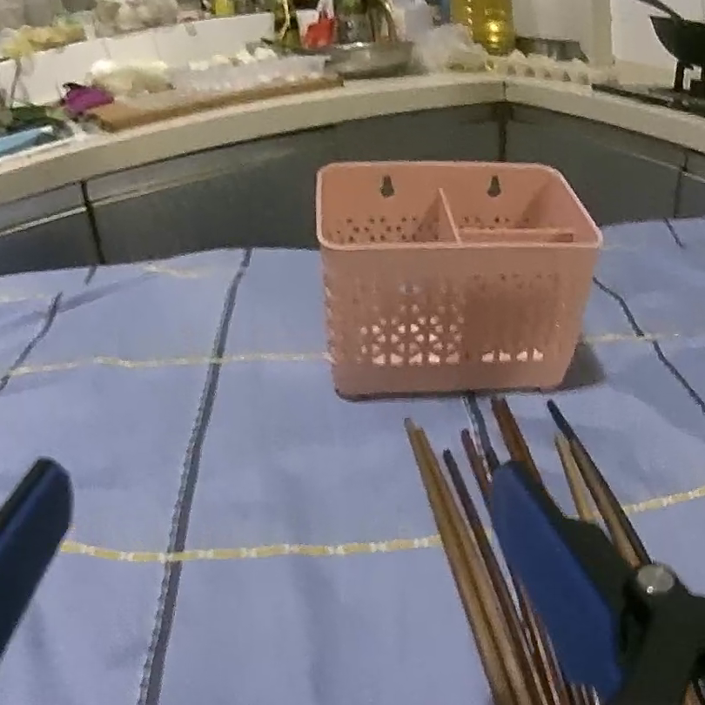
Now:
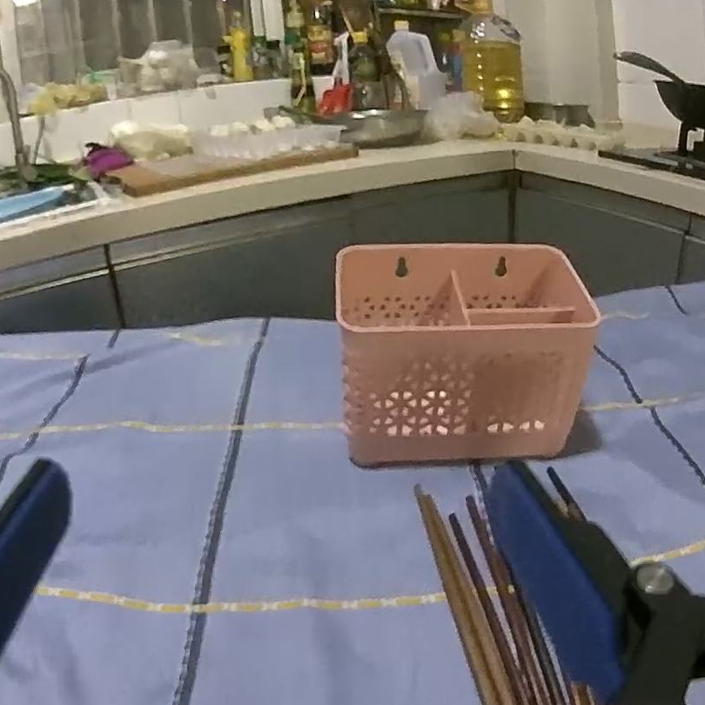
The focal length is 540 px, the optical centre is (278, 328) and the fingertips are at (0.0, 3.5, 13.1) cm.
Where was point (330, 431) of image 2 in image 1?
[313, 362]
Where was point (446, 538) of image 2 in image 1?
[440, 476]
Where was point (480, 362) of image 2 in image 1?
[472, 285]
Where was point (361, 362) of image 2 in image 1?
[343, 284]
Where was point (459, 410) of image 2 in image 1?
[451, 337]
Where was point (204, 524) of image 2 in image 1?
[179, 465]
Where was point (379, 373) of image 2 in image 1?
[364, 297]
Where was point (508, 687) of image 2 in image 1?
[509, 638]
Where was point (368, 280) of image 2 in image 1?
[351, 200]
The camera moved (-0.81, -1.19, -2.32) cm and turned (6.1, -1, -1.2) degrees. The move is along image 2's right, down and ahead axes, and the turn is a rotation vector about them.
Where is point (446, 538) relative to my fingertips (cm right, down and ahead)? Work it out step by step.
Same point in image 1: (440, 476)
Lens distortion: too large to triangulate
Estimated depth ≈ 27.8 cm
Right of the camera ≈ 9.5 cm
Down from the camera ≈ 11.9 cm
From the fingertips = (right, down, depth) - fingertips = (9.5, 11.9, 27.8) - (0.0, 3.5, 13.1) = (9.5, 8.4, 14.7) cm
Between the fingers? no
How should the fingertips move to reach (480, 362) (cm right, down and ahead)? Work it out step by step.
Same point in image 1: (472, 285)
Lens distortion: too large to triangulate
Estimated depth ≈ 29.8 cm
Right of the camera ≈ 11.7 cm
Down from the camera ≈ 2.0 cm
From the fingertips = (right, down, depth) - fingertips = (11.7, 2.0, 29.8) - (0.0, 3.5, 13.1) = (11.7, -1.5, 16.7) cm
Between the fingers? no
